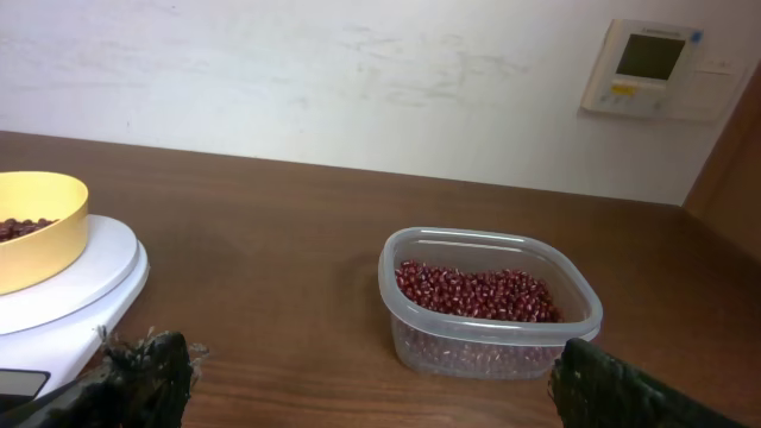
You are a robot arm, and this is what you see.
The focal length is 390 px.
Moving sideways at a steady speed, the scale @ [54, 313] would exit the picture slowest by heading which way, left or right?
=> Right.
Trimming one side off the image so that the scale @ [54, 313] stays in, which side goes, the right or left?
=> Right.
